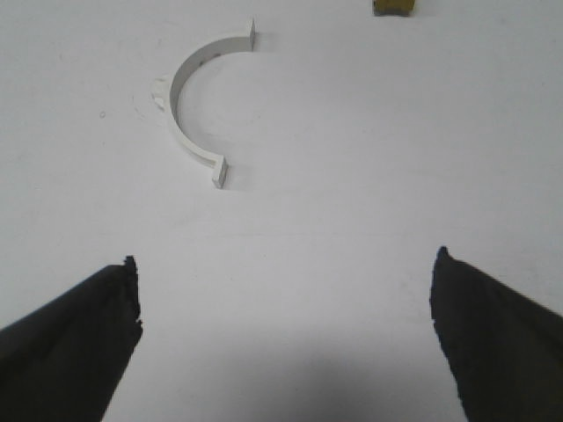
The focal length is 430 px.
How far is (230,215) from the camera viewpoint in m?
0.336

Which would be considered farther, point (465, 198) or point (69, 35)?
point (69, 35)

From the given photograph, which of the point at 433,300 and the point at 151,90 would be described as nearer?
the point at 433,300

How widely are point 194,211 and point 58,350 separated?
0.265 meters

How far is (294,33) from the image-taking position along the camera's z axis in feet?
1.281

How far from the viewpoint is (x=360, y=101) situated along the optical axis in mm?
366

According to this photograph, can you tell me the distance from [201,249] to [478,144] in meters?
0.234

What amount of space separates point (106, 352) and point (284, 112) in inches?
11.59

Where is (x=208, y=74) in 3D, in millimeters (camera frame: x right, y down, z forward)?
(-64, -103, 380)

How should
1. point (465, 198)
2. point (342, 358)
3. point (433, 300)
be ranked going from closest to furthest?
point (433, 300), point (342, 358), point (465, 198)

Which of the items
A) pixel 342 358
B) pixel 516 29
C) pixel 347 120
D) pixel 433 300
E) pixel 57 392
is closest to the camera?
pixel 57 392

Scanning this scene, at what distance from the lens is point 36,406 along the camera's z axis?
0.226 ft

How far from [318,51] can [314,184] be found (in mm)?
125

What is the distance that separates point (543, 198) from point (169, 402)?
31.1 cm

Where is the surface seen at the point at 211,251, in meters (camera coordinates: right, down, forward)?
(-0.054, 0.046, 0.327)

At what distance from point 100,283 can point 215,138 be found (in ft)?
0.898

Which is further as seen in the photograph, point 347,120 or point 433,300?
point 347,120

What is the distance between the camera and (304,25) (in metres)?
0.393

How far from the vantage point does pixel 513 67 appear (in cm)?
37.2

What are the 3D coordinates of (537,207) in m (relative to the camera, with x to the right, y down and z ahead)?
(0.194, 0.012, 0.331)

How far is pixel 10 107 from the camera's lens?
37.3 cm

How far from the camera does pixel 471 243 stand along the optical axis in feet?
1.062

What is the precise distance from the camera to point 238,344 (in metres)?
0.305
